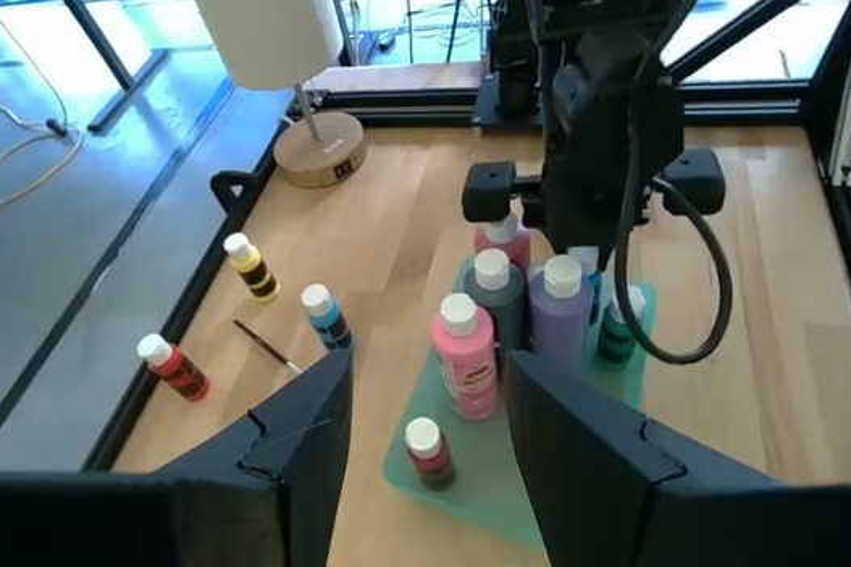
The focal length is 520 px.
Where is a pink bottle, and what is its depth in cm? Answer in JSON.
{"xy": [462, 325], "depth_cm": 39.5}
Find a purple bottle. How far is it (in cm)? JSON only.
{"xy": [559, 286], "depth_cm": 39.4}
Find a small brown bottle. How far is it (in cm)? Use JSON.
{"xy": [423, 436], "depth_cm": 40.8}
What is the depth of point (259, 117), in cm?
251.5
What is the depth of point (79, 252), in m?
2.153
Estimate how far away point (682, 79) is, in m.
0.638
